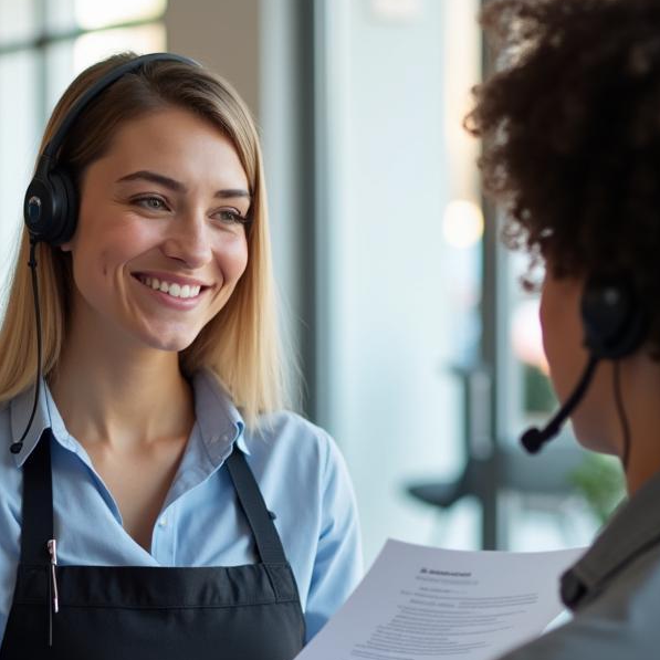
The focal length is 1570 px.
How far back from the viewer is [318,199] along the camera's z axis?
5974mm

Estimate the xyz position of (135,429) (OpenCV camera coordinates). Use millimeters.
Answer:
(-234, 119, 1884)

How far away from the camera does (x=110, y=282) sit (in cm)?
180

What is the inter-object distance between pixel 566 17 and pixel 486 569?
0.57 metres

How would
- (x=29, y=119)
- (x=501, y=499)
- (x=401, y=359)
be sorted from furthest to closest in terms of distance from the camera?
1. (x=29, y=119)
2. (x=401, y=359)
3. (x=501, y=499)

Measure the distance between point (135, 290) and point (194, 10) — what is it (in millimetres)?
4774

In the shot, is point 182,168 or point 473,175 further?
point 473,175

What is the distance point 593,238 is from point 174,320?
0.95 m

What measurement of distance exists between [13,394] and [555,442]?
3.54 m

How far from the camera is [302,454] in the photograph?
6.29 feet

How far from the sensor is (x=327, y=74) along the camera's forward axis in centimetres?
599

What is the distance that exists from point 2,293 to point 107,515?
45 cm

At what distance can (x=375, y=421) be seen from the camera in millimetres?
6065

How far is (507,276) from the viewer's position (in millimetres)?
5144

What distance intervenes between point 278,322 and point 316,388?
4.03 meters

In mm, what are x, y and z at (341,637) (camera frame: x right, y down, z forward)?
(10, 265, 1349)

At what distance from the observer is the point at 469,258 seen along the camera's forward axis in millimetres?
5725

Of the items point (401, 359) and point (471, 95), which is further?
point (401, 359)

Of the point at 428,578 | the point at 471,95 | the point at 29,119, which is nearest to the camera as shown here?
the point at 471,95

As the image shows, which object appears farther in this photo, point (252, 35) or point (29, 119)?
point (29, 119)

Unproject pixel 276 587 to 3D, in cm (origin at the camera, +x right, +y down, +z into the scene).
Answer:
(-6, 29, 177)

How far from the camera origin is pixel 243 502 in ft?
6.01

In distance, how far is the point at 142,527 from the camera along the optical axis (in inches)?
71.1
